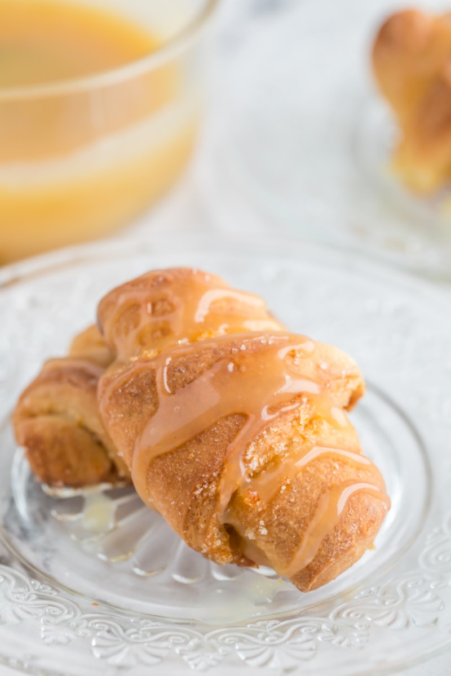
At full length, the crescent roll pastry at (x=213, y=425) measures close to 9 cm.
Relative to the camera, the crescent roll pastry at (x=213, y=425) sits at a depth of 35 cm.
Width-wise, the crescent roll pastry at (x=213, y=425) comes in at 6 cm.
